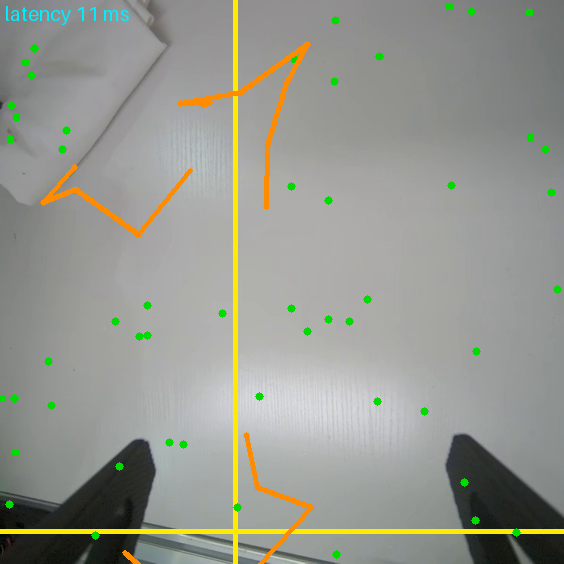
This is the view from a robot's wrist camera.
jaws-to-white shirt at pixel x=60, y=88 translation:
left 0.27 m, then up 0.11 m, then forward 0.34 m
